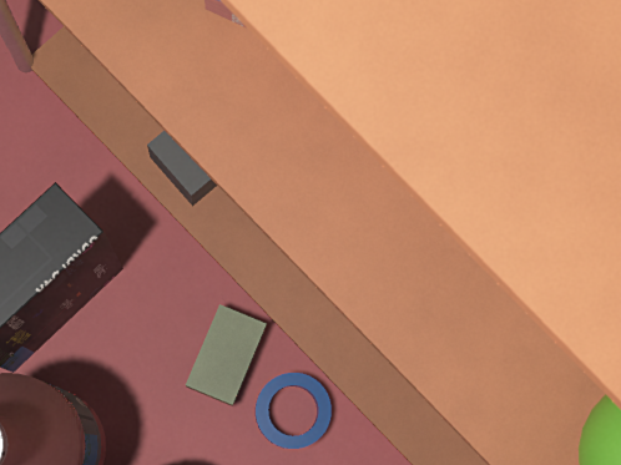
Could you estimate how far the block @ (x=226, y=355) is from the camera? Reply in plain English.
It's 0.954 metres away.
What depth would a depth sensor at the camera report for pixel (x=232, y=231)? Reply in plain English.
0.991 metres.
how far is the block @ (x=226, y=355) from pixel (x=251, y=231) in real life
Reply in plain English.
roughly 0.088 metres
